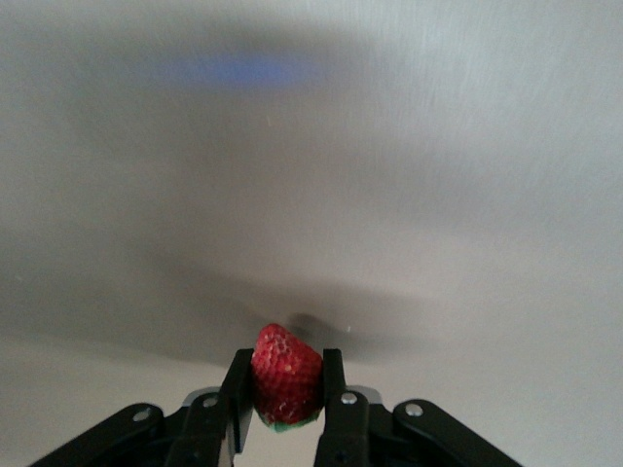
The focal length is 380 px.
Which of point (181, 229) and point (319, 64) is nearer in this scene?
point (319, 64)

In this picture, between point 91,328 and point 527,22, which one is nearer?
point 527,22

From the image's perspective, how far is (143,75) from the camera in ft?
0.38

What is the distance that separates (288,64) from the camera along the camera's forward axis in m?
0.12

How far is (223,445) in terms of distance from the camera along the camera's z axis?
98mm

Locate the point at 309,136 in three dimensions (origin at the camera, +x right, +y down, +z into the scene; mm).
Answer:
(-2, -33, 125)

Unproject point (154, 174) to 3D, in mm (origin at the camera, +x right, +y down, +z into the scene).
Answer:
(-55, -21, 130)

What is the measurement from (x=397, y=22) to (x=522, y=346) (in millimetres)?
139

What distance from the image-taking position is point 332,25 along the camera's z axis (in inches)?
4.36

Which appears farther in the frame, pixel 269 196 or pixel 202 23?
pixel 269 196

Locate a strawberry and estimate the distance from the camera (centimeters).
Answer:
[286,375], 13.7 centimeters

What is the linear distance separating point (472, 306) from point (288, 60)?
0.12 m

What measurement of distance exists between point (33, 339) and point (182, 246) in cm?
8.2

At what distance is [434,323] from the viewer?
0.16 meters

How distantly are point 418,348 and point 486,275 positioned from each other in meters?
0.04

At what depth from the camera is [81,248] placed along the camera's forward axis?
142 mm

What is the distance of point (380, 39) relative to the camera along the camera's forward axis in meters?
0.11

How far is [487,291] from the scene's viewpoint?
15.0 cm
